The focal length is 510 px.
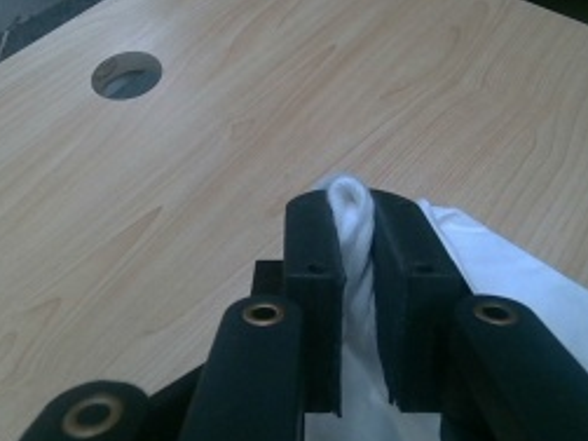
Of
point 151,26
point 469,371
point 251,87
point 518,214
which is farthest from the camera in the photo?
point 151,26

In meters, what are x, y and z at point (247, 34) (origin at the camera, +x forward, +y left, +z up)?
(0.376, 0.035, 0.139)

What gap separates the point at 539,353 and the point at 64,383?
0.23m

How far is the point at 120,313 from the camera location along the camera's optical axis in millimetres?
259

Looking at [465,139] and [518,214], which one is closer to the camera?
[518,214]

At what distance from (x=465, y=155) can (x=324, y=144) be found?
86 millimetres

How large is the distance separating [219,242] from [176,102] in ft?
0.38

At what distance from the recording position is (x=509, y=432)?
5.5 centimetres

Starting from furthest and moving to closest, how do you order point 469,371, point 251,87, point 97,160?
point 251,87 > point 97,160 > point 469,371

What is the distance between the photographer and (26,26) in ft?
4.33

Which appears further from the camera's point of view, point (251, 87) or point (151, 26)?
point (151, 26)

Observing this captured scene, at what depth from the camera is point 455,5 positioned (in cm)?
38.9

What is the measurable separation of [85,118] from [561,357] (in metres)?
0.33

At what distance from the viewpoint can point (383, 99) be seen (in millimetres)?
336

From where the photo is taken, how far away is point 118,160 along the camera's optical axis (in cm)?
31.3

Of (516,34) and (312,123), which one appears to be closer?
(312,123)

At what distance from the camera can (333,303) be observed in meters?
0.08

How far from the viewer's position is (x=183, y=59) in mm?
362

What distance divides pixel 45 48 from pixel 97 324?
231mm

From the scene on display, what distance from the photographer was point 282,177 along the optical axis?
303mm

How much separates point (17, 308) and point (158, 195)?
9.3 centimetres

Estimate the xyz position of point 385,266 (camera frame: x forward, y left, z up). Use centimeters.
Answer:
(9.0, -1.6, -0.8)

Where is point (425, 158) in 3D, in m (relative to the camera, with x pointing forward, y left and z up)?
(0.309, -0.080, 0.038)
